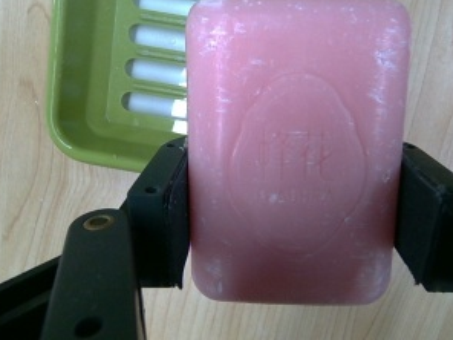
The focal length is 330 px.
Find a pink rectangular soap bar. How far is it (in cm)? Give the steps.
Position in the image: (299, 57)
Edge pixels: (189, 149), (400, 149)
Span in pixels = 400 - 189 = 211 px
Real span ~ 4.6 cm
Depth = focal length * real span / span in pixels = 330 * 4.6 / 211 = 7.2 cm
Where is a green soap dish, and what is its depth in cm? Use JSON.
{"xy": [115, 89], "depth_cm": 17.4}
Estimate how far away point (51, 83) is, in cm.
14.9
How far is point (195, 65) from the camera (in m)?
0.069
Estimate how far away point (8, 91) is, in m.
0.189
